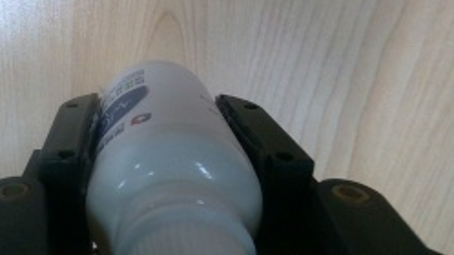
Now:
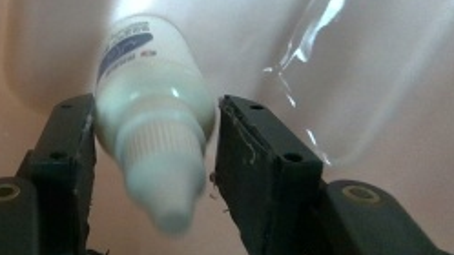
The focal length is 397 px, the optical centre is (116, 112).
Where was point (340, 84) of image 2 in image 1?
out of view
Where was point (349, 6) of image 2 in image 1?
out of view
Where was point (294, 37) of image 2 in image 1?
out of view
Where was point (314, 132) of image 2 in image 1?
out of view
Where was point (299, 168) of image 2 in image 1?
on the gripper
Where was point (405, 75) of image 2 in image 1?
out of view
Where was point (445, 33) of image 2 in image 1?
out of view
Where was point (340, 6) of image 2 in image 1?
out of view
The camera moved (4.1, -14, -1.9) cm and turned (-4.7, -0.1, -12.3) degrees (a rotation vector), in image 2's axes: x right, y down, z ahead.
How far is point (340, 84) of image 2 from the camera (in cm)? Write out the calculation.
Same point in image 1: out of view, so can't triangulate
Depth ≈ 13.7 cm
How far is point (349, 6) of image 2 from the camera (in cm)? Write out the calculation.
Same point in image 1: out of view, so can't triangulate
Depth ≈ 12.4 cm
